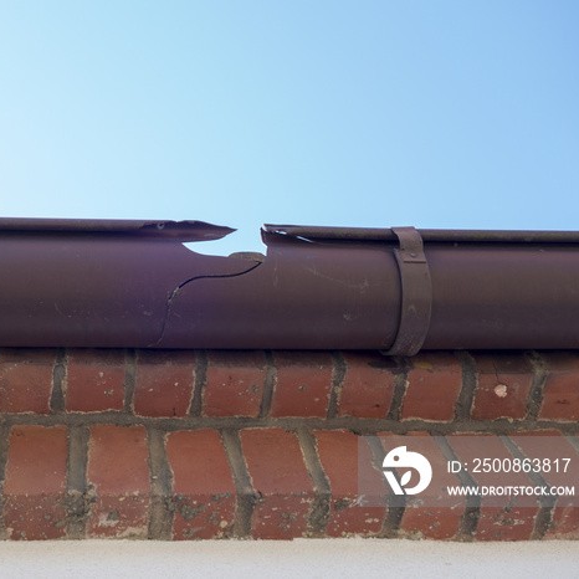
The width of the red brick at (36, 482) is 6.3 centimetres.
